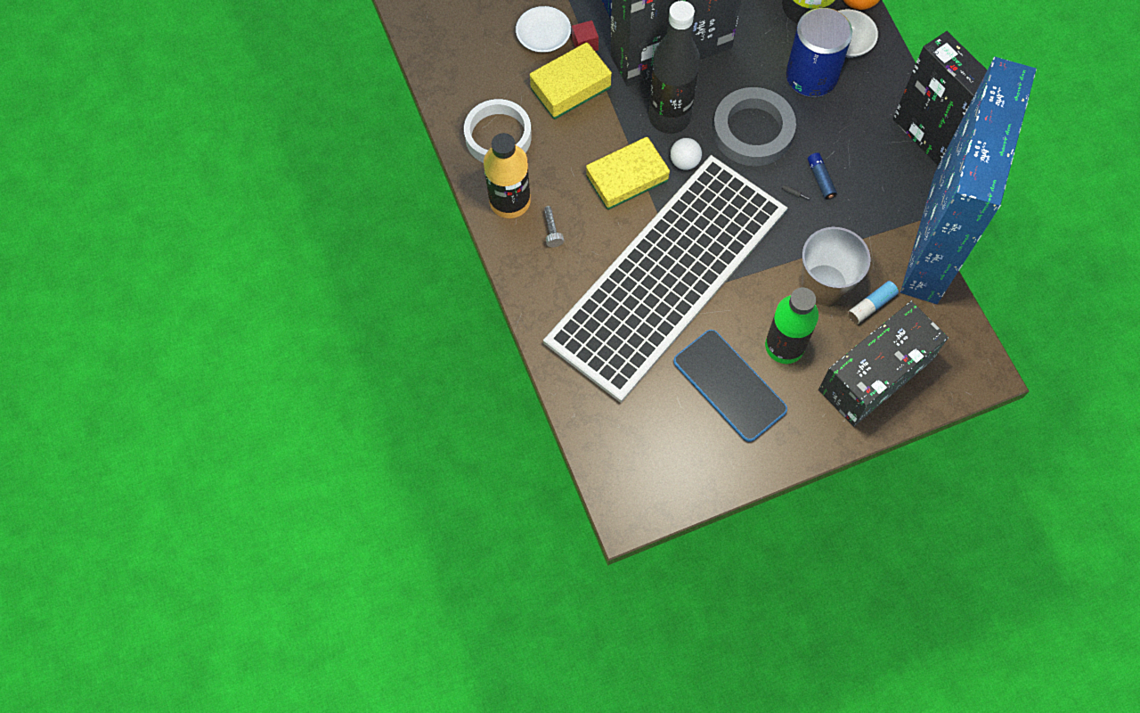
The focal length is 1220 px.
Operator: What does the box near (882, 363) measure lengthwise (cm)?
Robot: The object referred to as the box near (882, 363) is roughly 16 centimeters long.
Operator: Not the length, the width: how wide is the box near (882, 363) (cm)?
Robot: The width across the box near (882, 363) works out to 7 centimeters.
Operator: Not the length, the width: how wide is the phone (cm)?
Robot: The estimated width of the phone is 7 centimeters.
